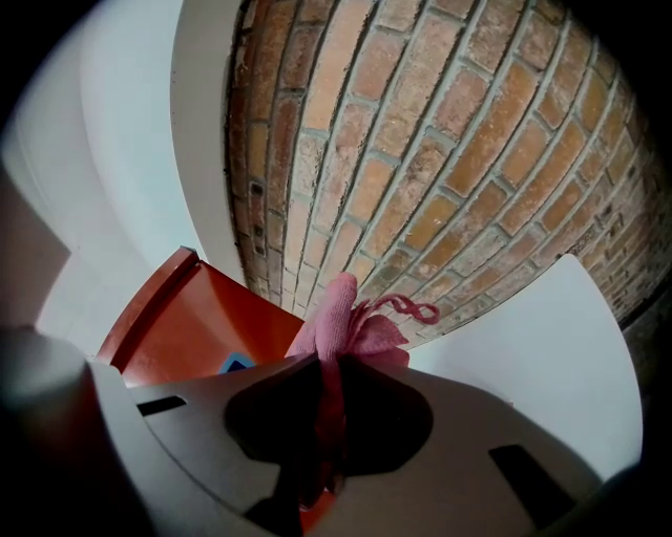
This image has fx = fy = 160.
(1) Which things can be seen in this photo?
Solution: A brick wall, a pink fabric item with stringy loops, a glossy red-orange object, pale surfaces and parts of a gripper.
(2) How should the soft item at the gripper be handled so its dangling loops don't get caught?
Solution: Grip it gently by its thicker part and keep the loose loops clear of edges.
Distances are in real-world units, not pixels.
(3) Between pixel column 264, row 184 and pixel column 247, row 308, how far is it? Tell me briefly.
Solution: roughly 29.6 cm
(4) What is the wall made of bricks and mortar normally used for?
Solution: Enclosing or supporting a building
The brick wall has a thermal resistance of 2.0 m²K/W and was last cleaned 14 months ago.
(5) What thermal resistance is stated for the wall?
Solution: 2.0 m²K/W
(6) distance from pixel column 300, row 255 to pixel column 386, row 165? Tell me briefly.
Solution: Just about 29.4 cm.
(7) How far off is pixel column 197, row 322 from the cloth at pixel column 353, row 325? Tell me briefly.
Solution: About 12.9 cm, straight-line.
